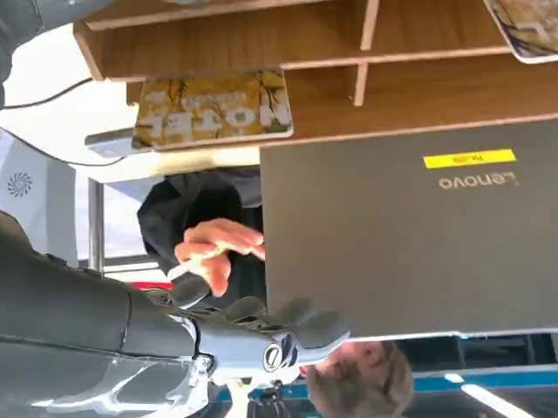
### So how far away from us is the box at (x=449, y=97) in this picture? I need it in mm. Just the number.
174

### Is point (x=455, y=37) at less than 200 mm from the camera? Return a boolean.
True

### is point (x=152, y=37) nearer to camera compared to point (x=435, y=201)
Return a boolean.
True

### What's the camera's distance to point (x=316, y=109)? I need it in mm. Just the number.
173

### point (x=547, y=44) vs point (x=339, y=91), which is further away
point (x=339, y=91)

